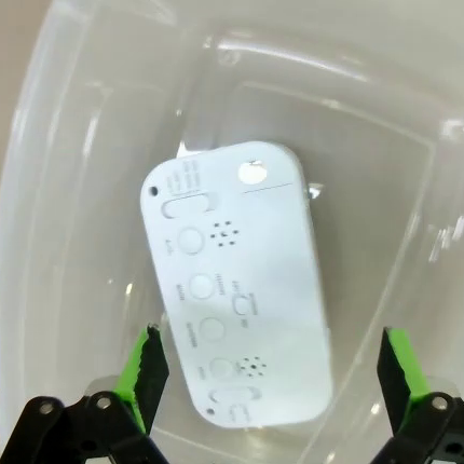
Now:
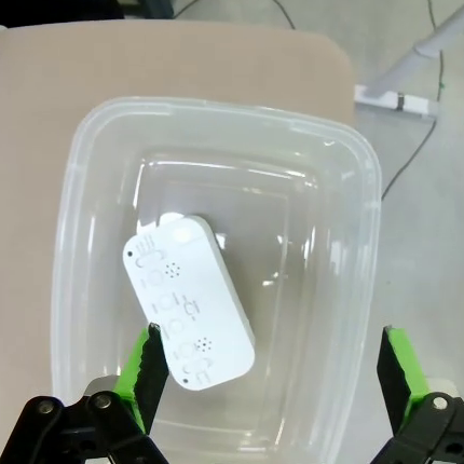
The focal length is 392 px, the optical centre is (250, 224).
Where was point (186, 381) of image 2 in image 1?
[211, 412]
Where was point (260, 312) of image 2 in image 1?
[349, 317]
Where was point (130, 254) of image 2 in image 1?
[153, 191]
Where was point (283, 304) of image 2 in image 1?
[386, 313]
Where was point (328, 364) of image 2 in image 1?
hidden
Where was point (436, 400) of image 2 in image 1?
on the gripper
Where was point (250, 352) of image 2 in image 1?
[326, 392]
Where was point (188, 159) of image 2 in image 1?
[284, 49]
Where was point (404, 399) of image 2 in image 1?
on the gripper
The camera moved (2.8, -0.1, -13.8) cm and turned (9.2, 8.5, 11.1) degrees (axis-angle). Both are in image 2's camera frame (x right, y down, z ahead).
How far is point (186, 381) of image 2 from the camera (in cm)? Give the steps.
Same point in image 1: (211, 412)
Lens distortion: too large to triangulate
Depth ~ 30.0 cm
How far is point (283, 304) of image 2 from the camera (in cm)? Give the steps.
Same point in image 1: (386, 313)
Lens distortion: too large to triangulate
Depth ~ 35.0 cm
